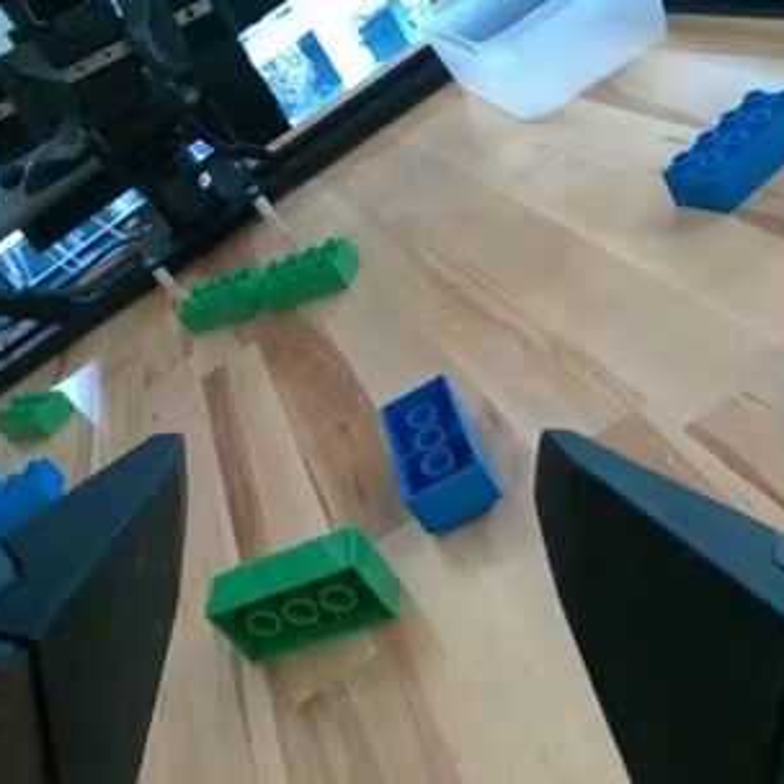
camera range to the blue block seen at (767,130) (centimeters)	37
longest extent of the green block seen at (318,591) (centimeters)	7
the green block seen at (318,591) depth (centimeters)	30
